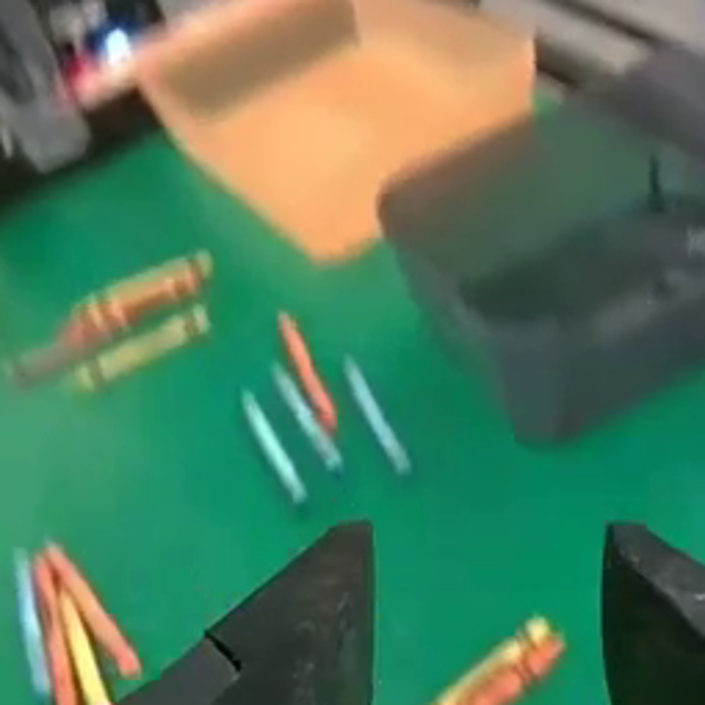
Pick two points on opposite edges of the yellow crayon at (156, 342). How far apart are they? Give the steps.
Real span ~ 7.2 cm
Opposite edges: (76, 385), (205, 316)
Apparent span = sqrt((205 - 76)**2 + (385 - 316)**2) = 146 px
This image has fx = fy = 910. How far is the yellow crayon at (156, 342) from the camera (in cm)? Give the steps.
Distance from the camera = focal length * real span / apparent span = 910 * 7.2 / 146 = 44.9 cm
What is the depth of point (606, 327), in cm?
35.6
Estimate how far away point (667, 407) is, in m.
0.386
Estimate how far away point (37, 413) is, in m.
0.436
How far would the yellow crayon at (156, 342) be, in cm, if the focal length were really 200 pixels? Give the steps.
Distance from the camera = focal length * real span / apparent span = 200 * 7.2 / 146 = 9.9 cm
